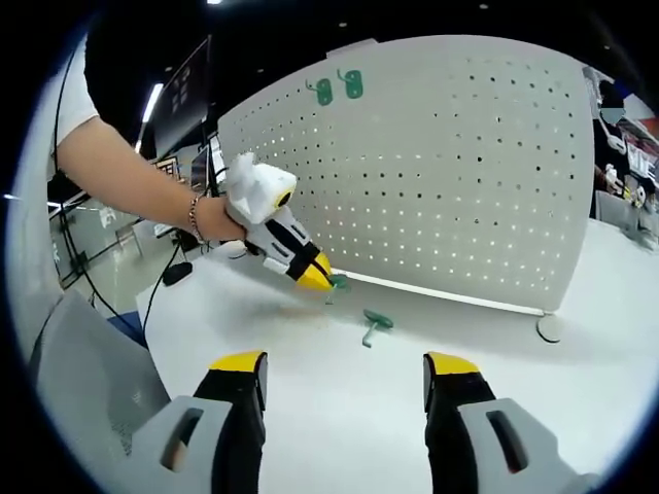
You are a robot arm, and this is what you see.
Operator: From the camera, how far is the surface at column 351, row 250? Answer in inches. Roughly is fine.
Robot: Depth: 14 inches.
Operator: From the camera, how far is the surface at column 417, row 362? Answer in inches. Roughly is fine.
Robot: I'd estimate 8 inches.
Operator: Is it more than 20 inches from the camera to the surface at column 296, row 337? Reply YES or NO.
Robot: NO
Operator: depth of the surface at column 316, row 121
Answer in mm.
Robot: Somewhere near 291 millimeters.
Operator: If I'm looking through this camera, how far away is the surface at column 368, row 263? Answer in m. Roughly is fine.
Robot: 0.36 meters, roughly.
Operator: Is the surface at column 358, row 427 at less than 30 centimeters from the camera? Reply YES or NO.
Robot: YES
